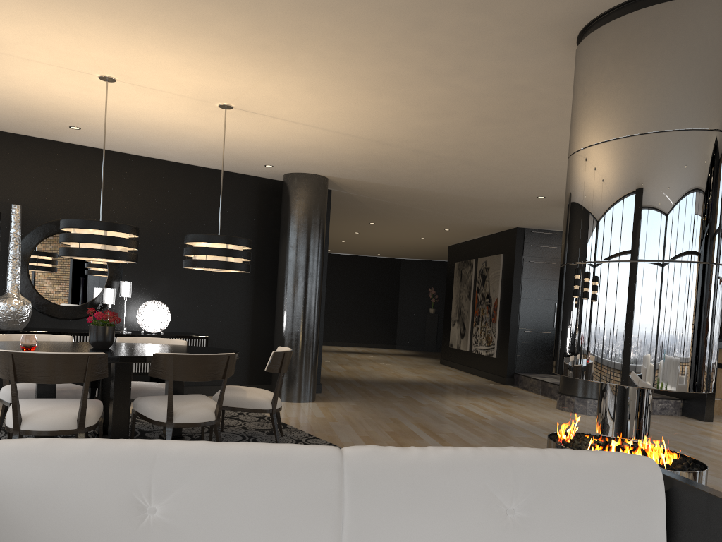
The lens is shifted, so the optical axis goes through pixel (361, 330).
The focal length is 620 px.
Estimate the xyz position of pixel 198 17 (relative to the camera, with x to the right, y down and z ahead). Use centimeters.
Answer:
(-90, -174, 346)

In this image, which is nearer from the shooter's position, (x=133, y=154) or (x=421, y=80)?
(x=421, y=80)

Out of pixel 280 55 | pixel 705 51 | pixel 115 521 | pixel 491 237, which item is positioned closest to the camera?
pixel 115 521

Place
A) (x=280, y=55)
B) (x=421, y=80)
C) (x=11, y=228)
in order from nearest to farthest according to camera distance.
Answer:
(x=280, y=55), (x=421, y=80), (x=11, y=228)

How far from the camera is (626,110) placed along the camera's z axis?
2.98 meters

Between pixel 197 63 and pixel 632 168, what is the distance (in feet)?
9.30

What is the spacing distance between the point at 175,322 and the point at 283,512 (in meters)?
6.07

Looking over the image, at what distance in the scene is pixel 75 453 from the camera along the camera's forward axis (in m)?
1.56

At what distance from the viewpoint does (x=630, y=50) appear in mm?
2967

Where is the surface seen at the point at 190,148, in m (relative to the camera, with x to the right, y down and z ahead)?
(-1.79, -1.90, 6.51)

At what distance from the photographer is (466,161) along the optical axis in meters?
6.36

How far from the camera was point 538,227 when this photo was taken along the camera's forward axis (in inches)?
418

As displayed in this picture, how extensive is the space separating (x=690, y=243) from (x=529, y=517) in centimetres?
174

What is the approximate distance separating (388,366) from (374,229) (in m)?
2.84

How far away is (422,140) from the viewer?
5645 millimetres

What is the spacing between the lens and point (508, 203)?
28.0ft

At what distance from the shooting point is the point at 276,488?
1.61 meters

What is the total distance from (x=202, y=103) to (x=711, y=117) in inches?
145

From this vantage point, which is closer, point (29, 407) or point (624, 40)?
point (624, 40)

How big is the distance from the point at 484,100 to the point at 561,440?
8.27ft

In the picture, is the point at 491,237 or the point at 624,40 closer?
the point at 624,40

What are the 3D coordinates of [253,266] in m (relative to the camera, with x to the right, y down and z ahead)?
(-1.35, -0.80, 7.79)

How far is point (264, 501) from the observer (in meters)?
1.59
